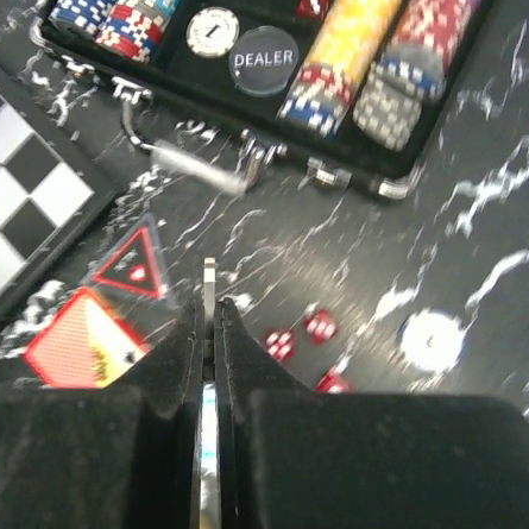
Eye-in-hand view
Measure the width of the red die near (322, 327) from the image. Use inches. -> 0.7 in
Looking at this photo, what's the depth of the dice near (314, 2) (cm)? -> 31.6 cm
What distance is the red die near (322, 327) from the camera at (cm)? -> 29.5 cm
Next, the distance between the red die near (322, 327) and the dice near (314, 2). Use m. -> 0.219 m
